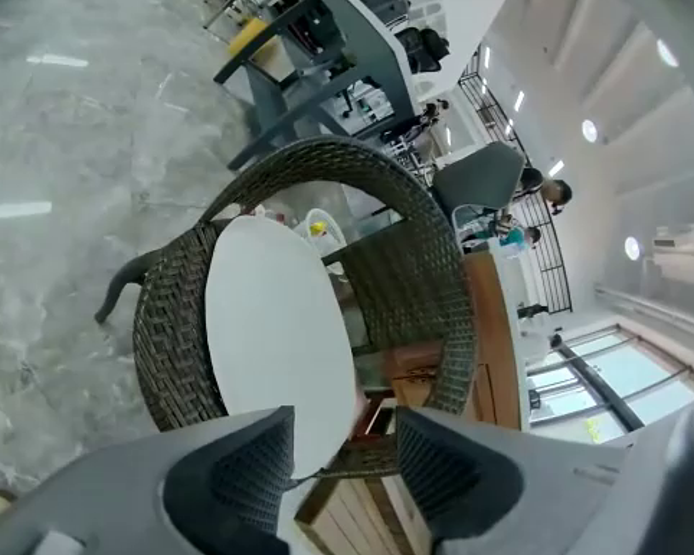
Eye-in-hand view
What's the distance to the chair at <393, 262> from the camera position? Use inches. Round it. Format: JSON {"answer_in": 19}
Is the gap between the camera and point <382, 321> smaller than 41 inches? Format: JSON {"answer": true}
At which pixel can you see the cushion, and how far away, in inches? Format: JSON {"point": [264, 348], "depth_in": 11}
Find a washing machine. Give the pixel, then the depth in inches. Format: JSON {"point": null, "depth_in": null}
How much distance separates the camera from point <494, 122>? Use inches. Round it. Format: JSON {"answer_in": 199}
